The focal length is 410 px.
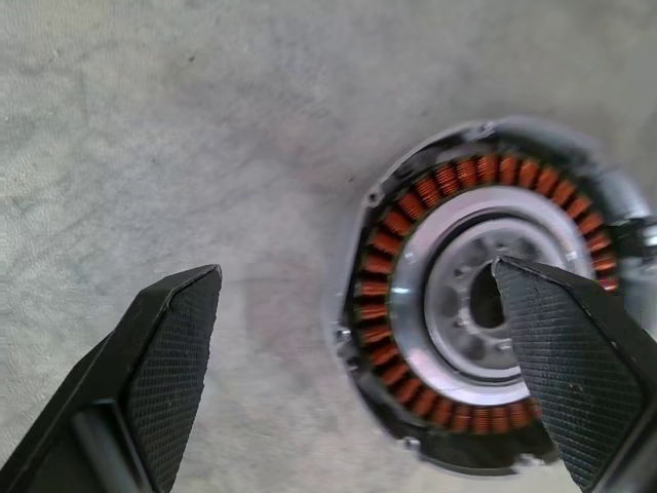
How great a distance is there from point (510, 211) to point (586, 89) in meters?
0.062

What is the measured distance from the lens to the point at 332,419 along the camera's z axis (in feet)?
0.420

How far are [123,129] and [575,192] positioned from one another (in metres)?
0.140

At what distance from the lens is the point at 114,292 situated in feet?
0.381

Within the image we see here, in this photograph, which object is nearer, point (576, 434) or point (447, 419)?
point (576, 434)

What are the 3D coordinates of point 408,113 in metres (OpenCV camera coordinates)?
(0.027, -0.043, 0.129)

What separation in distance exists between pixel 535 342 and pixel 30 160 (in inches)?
5.38

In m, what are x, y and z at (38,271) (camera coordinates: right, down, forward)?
(-0.080, 0.007, 0.113)

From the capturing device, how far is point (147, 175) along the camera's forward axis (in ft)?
0.384

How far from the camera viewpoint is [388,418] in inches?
4.78

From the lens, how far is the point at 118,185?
11.6 cm

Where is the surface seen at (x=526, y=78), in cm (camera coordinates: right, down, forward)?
(7.1, -5.8, 13.8)

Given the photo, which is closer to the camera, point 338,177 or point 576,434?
point 576,434

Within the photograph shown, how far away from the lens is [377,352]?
12.3 centimetres

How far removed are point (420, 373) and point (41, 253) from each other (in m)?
0.116

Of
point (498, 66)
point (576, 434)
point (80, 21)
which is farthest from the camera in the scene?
point (498, 66)

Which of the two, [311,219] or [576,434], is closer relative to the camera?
[576,434]

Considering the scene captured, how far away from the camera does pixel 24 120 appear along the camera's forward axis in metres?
0.111

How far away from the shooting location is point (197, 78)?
0.119 meters

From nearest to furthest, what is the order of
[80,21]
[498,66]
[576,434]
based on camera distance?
[576,434] → [80,21] → [498,66]

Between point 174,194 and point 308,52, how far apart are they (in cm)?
6.0

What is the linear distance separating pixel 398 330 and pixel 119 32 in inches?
4.71

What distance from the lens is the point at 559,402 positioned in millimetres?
75
